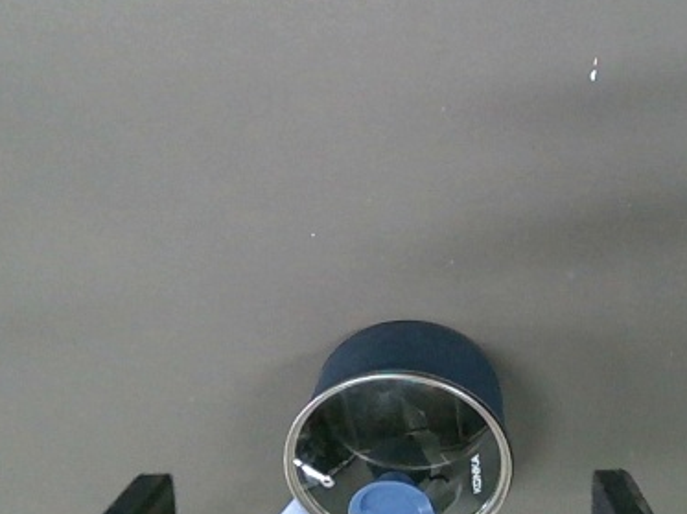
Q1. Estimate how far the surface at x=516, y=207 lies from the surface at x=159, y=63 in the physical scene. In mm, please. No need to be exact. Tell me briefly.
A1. 280 millimeters or so.

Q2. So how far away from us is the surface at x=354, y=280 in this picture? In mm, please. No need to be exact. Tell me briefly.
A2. It's 575 millimeters away.

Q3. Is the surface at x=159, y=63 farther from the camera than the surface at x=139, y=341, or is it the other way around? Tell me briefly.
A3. The surface at x=139, y=341 lies farther out.

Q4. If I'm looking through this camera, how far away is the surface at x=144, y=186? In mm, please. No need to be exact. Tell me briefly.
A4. Estimated at 570 millimeters.

